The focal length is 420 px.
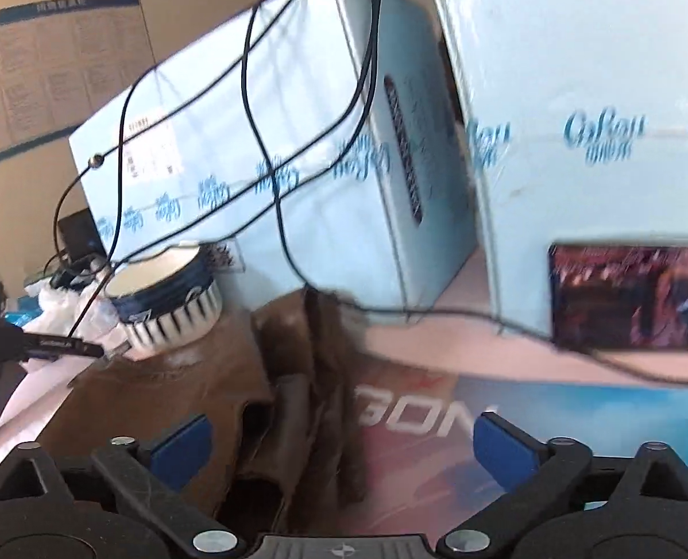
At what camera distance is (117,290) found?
37.2 centimetres

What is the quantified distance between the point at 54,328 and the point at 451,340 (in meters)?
0.522

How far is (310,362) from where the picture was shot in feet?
0.790

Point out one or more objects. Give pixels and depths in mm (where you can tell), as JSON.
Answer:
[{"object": "phone", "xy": [658, 293], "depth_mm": 212}, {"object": "garment", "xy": [193, 392]}]

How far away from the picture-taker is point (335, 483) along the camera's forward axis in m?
0.189

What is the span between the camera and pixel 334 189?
1.023ft

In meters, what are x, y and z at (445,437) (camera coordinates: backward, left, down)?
(-0.211, -0.054, 0.083)

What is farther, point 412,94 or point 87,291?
point 87,291

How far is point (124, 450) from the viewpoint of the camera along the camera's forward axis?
0.082m

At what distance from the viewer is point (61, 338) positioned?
366mm

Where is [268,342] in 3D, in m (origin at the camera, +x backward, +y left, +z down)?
(-0.253, 0.045, 0.037)

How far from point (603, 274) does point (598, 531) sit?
0.717 ft

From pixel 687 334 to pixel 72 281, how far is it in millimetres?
767

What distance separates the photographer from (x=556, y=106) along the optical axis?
0.212 metres

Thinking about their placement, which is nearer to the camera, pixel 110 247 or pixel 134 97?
pixel 134 97

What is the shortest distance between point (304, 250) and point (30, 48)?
2.024 meters

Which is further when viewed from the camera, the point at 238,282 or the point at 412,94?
the point at 238,282

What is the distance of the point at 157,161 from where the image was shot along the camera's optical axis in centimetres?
41.1
